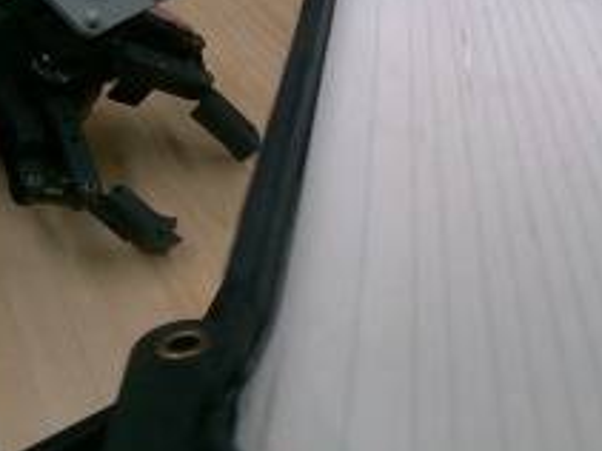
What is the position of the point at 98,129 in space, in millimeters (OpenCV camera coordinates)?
(-118, -57, 387)

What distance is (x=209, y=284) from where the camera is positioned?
305mm

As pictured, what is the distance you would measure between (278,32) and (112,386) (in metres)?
0.283

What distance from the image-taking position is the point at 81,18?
24.7 centimetres

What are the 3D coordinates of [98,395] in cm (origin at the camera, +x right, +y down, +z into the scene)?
(-8.1, 6.9, 27.3)

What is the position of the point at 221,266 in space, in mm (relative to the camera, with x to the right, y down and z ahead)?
(-37, 20, 311)

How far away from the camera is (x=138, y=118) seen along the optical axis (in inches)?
15.47

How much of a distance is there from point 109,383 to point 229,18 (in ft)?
0.979

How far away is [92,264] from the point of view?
12.55 inches

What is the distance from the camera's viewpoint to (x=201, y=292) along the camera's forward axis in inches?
11.90

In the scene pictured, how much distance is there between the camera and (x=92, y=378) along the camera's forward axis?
0.278 meters

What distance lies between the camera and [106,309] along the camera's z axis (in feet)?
0.986

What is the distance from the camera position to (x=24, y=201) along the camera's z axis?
0.292 meters

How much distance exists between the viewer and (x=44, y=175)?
0.288m
